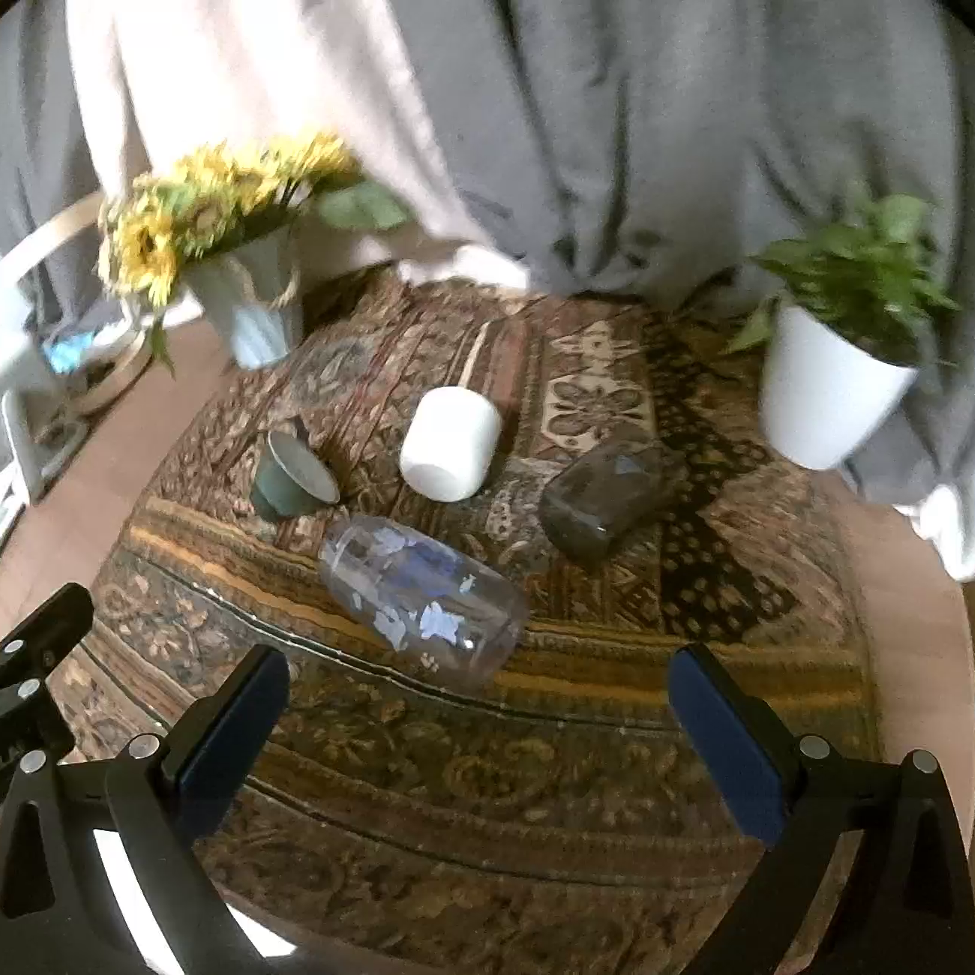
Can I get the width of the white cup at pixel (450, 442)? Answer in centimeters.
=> 6.7 centimeters
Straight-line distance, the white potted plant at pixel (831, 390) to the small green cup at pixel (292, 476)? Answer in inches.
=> 16.8 inches
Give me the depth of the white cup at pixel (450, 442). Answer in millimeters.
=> 321 millimeters
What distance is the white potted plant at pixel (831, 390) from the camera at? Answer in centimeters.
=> 28.5 centimeters
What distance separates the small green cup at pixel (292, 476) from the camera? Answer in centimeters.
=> 30.6 centimeters
